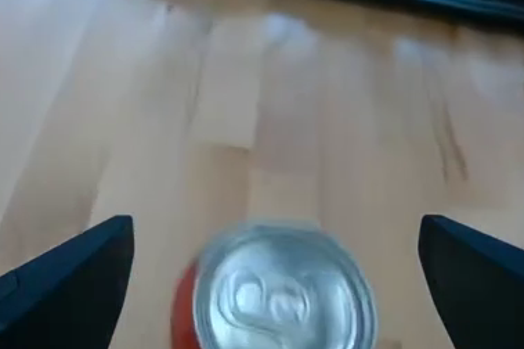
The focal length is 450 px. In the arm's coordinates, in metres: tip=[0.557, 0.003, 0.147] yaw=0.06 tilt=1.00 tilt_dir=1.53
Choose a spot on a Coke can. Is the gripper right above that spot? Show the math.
Coke can: at (274, 316)
Spot straight below the gripper: (249, 281)
Gap right in the picture ≈ 0.007 m
Gap up in the picture ≈ -0.010 m
Picture right, in the arm's axes = (cos(yaw), sin(yaw)) = (cos(0.06), sin(0.06)) = (0.998, 0.060)
Picture up, in the arm's axes = (-sin(yaw), cos(yaw)) = (-0.060, 0.998)
Move = gap right × picture right + gap up × picture up = 0.007 × (0.998, 0.060) + (-0.010) × (-0.060, 0.998) = (0.008, -0.010) m
New position = tip + move = (0.557, 0.003) + (0.008, -0.010) = (0.565, -0.007) m
Distance to move = √(0.008² + (-0.010)²) = 0.013 m
Lined up (within 0.02 m)? 0.013 < 0.02, so yes
